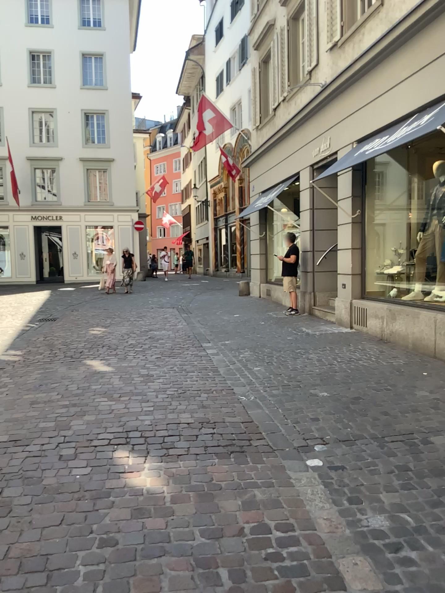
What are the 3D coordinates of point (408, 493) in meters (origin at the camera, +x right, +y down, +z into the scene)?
(1.00, 1.08, 2.67)

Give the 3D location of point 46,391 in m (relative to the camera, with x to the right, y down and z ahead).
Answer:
(-1.62, 0.88, 4.51)

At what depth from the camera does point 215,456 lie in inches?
124

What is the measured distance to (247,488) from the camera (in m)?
2.72

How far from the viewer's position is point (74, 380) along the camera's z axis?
16.0 ft

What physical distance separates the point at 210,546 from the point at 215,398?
7.44 ft

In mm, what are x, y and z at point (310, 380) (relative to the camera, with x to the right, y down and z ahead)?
(876, 857, 4961)

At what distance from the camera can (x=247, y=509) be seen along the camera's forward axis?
250 centimetres

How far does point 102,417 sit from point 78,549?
174cm

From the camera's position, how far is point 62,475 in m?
2.88

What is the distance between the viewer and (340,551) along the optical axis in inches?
85.4

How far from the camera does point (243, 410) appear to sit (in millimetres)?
4121

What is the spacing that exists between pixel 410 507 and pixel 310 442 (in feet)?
3.11

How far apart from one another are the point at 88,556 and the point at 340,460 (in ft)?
5.39

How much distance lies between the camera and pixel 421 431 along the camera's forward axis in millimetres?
3531

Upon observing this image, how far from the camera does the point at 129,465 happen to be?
9.86 feet
